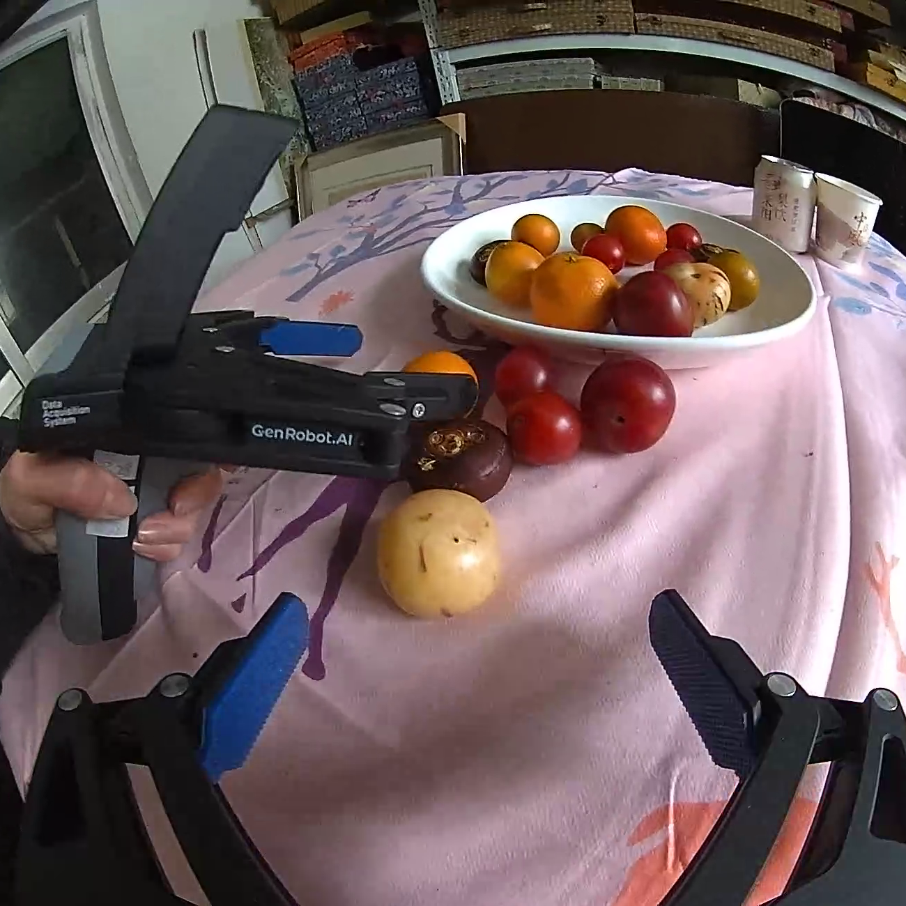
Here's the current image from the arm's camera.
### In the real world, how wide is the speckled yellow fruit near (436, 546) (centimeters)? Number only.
4

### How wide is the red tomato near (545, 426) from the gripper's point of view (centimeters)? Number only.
3

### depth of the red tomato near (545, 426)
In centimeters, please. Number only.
16

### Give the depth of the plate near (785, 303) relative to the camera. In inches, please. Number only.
8

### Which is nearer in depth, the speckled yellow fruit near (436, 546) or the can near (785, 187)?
speckled yellow fruit

